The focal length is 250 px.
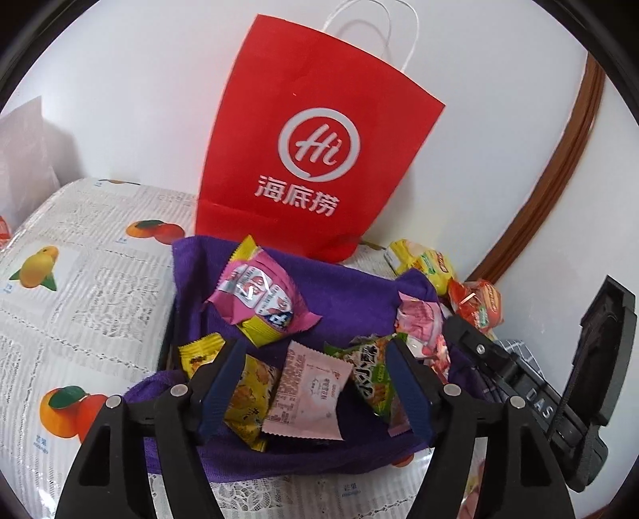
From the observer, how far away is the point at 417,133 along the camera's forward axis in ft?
0.73

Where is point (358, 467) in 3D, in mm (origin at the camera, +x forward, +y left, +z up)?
(141, -32, -141)

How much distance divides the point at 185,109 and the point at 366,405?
43.4 cm

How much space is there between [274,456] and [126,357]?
134mm

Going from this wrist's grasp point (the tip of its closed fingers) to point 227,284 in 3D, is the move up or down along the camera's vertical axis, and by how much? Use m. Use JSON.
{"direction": "up", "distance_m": 0.030}

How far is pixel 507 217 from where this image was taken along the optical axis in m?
0.49

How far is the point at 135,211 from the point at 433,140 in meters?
0.48

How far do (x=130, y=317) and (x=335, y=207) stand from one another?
0.25m

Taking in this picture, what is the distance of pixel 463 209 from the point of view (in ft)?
1.50

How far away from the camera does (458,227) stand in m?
0.49

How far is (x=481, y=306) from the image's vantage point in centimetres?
36.9

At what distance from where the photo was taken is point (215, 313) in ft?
0.69

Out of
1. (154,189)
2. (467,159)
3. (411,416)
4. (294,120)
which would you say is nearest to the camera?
(411,416)

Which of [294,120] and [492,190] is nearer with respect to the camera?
[294,120]

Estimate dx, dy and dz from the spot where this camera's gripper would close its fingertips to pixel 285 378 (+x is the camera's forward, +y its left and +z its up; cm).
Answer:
(3.4, 2.1, -3.7)

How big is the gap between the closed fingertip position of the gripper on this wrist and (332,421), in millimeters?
63

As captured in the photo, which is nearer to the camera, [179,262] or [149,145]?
[179,262]

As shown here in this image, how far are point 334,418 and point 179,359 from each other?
117 mm

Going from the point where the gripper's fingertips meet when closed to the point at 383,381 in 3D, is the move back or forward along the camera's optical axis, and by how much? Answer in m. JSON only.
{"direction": "forward", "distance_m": 0.047}

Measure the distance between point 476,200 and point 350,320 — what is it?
1.387 feet

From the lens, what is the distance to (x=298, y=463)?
0.12 metres

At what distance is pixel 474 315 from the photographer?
1.174ft

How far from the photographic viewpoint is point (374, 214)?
12.02 inches

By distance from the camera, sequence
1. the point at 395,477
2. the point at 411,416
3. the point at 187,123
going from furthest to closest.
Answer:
1. the point at 187,123
2. the point at 395,477
3. the point at 411,416

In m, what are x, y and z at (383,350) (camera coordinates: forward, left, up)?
(0.185, -0.054, -0.058)

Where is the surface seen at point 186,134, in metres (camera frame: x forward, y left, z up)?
(0.283, 0.193, 0.214)

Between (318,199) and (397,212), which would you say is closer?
(318,199)
